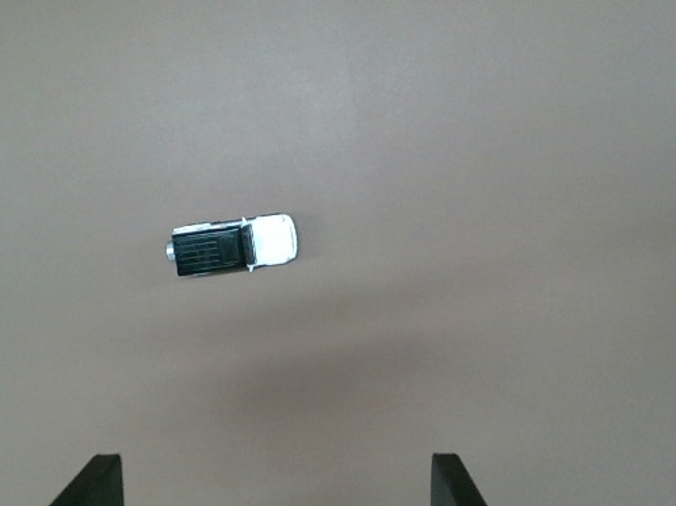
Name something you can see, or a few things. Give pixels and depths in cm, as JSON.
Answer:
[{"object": "jeep", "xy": [233, 246], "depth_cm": 52.2}]

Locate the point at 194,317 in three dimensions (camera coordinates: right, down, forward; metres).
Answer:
(-0.159, 0.071, 0.571)

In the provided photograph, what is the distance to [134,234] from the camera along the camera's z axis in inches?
21.88

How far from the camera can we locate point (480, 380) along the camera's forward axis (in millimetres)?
598

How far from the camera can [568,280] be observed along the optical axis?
58.9cm

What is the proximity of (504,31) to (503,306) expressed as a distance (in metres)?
0.29

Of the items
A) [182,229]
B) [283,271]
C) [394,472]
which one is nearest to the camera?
[182,229]

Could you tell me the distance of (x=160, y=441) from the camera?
58.7 cm

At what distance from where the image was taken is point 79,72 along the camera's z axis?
0.53 m

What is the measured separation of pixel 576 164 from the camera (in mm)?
572

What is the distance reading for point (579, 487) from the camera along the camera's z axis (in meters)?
0.62

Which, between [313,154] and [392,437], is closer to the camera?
[313,154]

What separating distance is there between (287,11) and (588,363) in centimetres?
50.3

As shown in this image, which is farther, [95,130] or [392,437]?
[392,437]

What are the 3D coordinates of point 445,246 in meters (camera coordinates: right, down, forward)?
(0.115, -0.006, 0.576)

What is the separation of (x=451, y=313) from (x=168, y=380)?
1.068ft

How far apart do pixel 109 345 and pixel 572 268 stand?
0.52 m

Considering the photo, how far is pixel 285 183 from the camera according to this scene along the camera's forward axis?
0.56 metres
